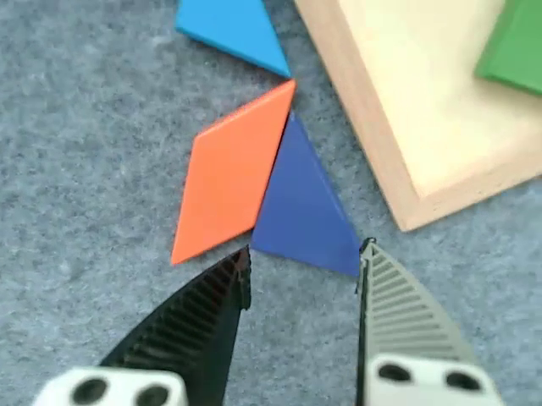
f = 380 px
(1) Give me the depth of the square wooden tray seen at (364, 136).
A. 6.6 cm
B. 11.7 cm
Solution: B. 11.7 cm
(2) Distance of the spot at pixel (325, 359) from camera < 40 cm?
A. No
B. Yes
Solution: B. Yes
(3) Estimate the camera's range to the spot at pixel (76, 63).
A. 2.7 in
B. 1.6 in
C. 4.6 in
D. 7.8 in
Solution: C. 4.6 in
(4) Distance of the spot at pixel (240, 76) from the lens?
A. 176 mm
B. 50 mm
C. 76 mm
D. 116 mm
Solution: D. 116 mm
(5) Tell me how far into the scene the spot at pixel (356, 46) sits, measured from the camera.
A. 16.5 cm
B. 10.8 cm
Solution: B. 10.8 cm
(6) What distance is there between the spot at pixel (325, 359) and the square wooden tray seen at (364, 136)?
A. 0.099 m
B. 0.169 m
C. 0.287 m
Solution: A. 0.099 m
